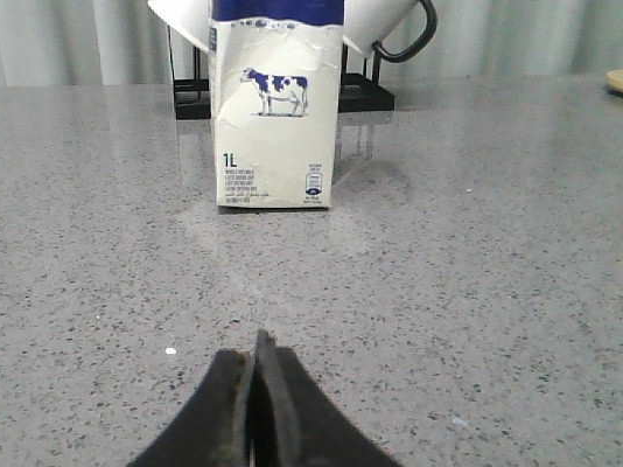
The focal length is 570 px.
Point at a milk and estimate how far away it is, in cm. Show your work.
Pixel: (274, 61)
Opposite edges: (211, 103), (336, 103)
Size in the image = 336 - 211 = 125 px
Real size ≈ 7.2 cm
Distance from the camera = focal length * real size / size in the image = 570 * 7.2 / 125 = 32.8 cm
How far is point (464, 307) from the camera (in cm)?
26.3
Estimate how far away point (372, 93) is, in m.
0.624
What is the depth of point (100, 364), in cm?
23.0
